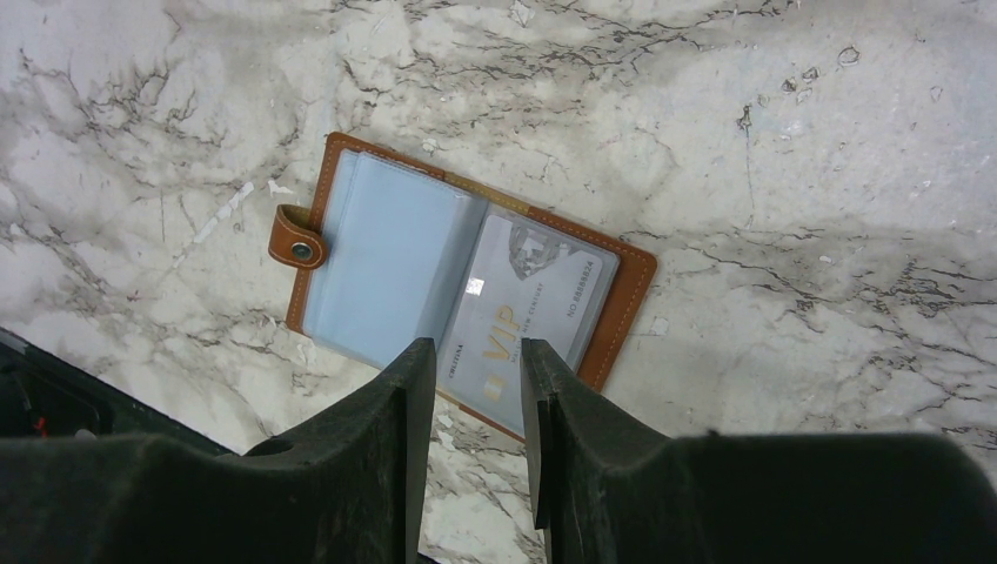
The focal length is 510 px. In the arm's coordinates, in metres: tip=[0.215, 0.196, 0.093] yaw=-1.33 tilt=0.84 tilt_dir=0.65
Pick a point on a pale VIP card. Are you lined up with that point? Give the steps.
Pale VIP card: at (529, 300)
Going straight down, the gripper lands at: (553, 308)
Offset right in the picture ≈ -0.011 m
Offset up in the picture ≈ 0.003 m
Picture right, in the arm's axes = (cos(yaw), sin(yaw)) = (cos(-1.33), sin(-1.33)) = (0.238, -0.971)
Picture up, in the arm's axes = (-sin(yaw), cos(yaw)) = (0.971, 0.238)
Move = offset right × picture right + offset up × picture up = -0.011 × (0.238, -0.971) + 0.003 × (0.971, 0.238) = (0.000, 0.011) m
New position = tip + move = (0.215, 0.196) + (0.000, 0.011) = (0.215, 0.207) m
Distance to move = √(0.000² + 0.011²) = 0.011 m
Lined up (within 0.02 m)? 0.011 < 0.02, so yes
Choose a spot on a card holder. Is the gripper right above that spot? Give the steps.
Card holder: at (388, 253)
Going straight down, the gripper lands at: (553, 308)
Offset right in the picture ≈ -0.077 m
Offset up in the picture ≈ 0.023 m
Picture right, in the arm's axes = (cos(yaw), sin(yaw)) = (cos(-1.33), sin(-1.33)) = (0.238, -0.971)
Picture up, in the arm's axes = (-sin(yaw), cos(yaw)) = (0.971, 0.238)
Move = offset right × picture right + offset up × picture up = -0.077 × (0.238, -0.971) + 0.023 × (0.971, 0.238) = (0.004, 0.080) m
New position = tip + move = (0.215, 0.196) + (0.004, 0.080) = (0.219, 0.276) m
Distance to move = √(0.004² + 0.080²) = 0.080 m
Lined up (within 0.02 m)? 0.080 ≥ 0.02, so no
